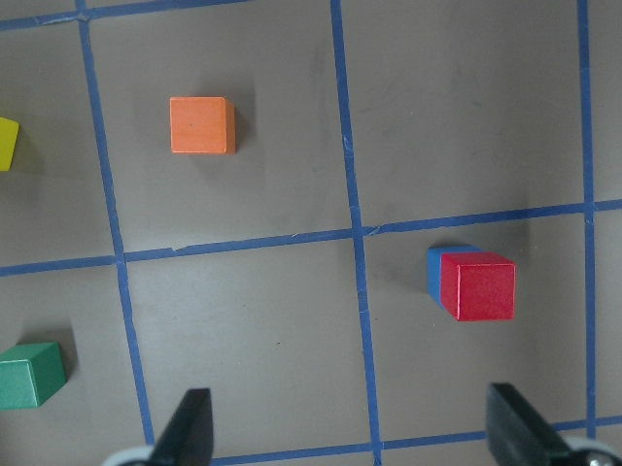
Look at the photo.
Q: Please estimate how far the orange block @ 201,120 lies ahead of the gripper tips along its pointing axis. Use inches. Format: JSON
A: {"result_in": 10.0}
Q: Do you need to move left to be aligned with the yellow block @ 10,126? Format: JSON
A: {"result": true}
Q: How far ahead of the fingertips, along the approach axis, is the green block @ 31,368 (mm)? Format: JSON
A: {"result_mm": 263}
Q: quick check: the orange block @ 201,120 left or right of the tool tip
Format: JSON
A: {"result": "left"}
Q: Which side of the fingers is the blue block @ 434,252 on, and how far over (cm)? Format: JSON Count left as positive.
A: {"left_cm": -10.8}
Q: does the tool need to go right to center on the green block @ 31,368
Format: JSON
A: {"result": false}
